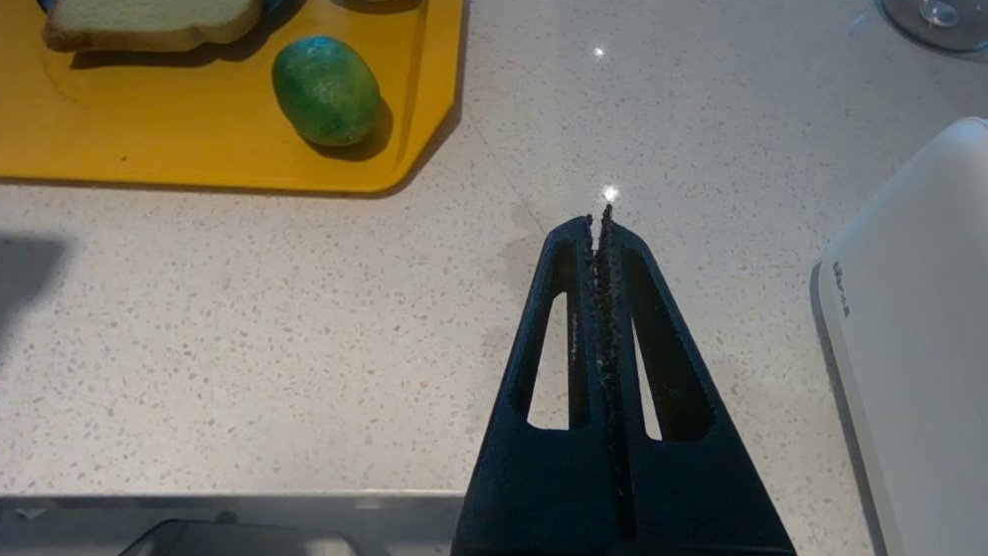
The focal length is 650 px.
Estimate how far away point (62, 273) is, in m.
0.376
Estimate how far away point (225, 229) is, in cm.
39.6
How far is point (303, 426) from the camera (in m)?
0.339
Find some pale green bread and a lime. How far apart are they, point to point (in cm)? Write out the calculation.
Pale green bread: pixel (150, 1), depth ~ 44.9 cm
Lime: pixel (322, 76), depth ~ 38.9 cm
Gap across the image ~ 15.7 cm
Depth gap = 44.9 - 38.9 = 6.0 cm
Straight-line distance = sqrt(gap across the image**2 + depth gap**2) = sqrt(15.7**2 + 6.0**2) = 16.8 cm
